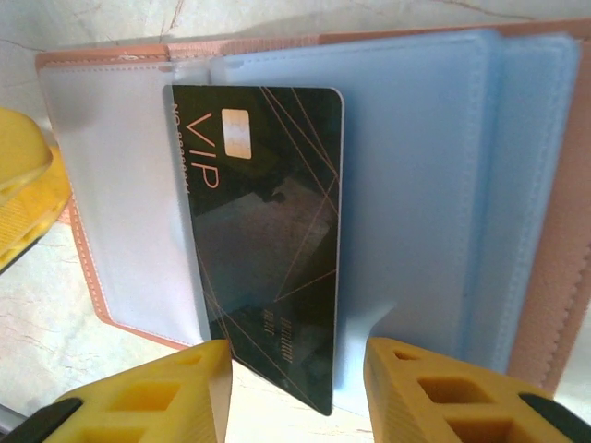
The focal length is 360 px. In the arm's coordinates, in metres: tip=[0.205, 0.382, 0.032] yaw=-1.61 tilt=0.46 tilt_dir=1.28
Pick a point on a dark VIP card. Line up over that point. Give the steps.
Dark VIP card: at (261, 148)
Spot straight below the gripper: (304, 347)
Error right in the image ~ -0.009 m
Error up in the image ~ 0.053 m
Image right, in the arm's axes = (cos(yaw), sin(yaw)) = (cos(-1.61), sin(-1.61)) = (-0.039, -0.999)
Image up, in the arm's axes = (-sin(yaw), cos(yaw)) = (0.999, -0.039)
Move = error right * image right + error up * image up = -0.009 * (-0.039, -0.999) + 0.053 * (0.999, -0.039) = (0.053, 0.007) m
New position = tip + move = (0.205, 0.382) + (0.053, 0.007) = (0.258, 0.389) m
Distance to move = sqrt(0.053**2 + 0.007**2) = 0.053 m
Lined up already (within 0.02 m)? 0.053 >= 0.02, so no
